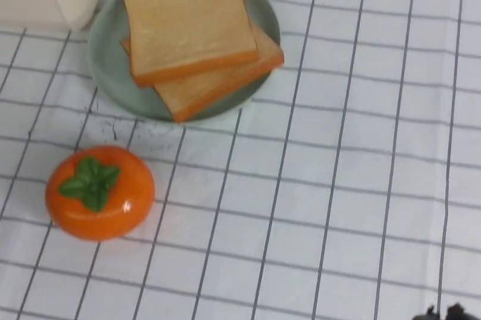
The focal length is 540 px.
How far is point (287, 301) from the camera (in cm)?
44.1
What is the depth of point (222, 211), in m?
0.477
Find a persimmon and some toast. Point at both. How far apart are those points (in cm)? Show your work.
Persimmon: at (99, 192), depth ≈ 42.8 cm
Toast: at (188, 36), depth ≈ 48.8 cm
Difference across the image ≈ 15.8 cm
Depth difference = 48.8 - 42.8 = 6.0 cm
Straight-line distance = sqrt(difference across the image^2 + depth difference^2) = sqrt(15.8^2 + 6.0^2) = 16.9 cm
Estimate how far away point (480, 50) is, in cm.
51.1
